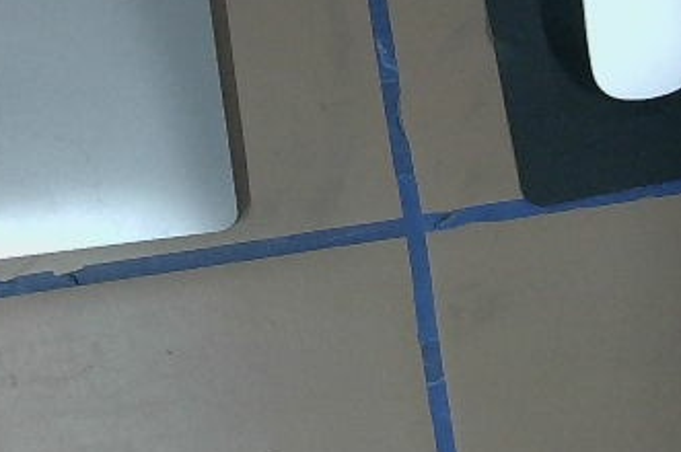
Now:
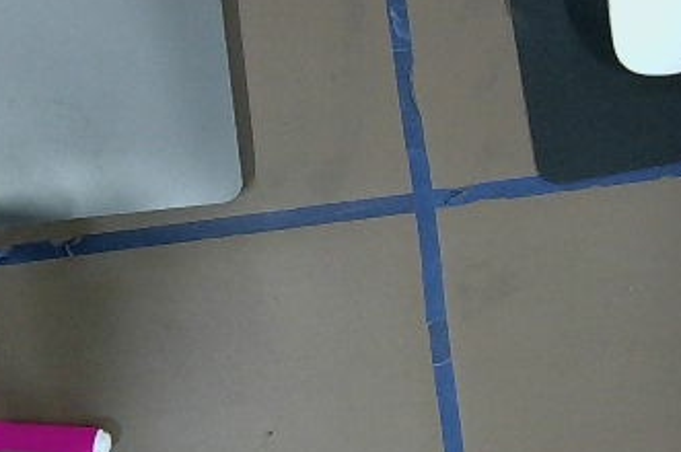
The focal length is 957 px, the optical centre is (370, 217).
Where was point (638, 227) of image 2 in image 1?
[622, 246]
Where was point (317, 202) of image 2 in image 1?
[311, 229]
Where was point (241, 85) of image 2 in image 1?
[235, 117]
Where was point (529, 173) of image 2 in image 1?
[515, 196]
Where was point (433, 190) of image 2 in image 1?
[422, 214]
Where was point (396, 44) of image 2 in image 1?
[383, 75]
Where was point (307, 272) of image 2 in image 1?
[302, 296]
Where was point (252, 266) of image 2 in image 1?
[248, 292]
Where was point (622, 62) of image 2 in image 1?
[601, 88]
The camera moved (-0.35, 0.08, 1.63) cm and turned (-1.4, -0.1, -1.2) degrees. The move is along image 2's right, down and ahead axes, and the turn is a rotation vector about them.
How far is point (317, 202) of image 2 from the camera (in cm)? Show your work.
Same point in image 1: (311, 229)
Lens distortion: small
With the camera's turn undone = (311, 229) rotated by (1.4, 0.1, 1.2) degrees = (313, 204)
Parallax in x = 313 - 317 = -4 px, too small to triangulate
Estimated depth ≈ 48.6 cm
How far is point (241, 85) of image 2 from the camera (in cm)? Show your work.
Same point in image 1: (235, 117)
Lens distortion: small
With the camera's turn undone = (235, 117) rotated by (1.4, 0.1, 1.2) degrees = (239, 91)
Parallax in y = 91 - 85 = 6 px, too small to triangulate
Estimated depth ≈ 48.1 cm
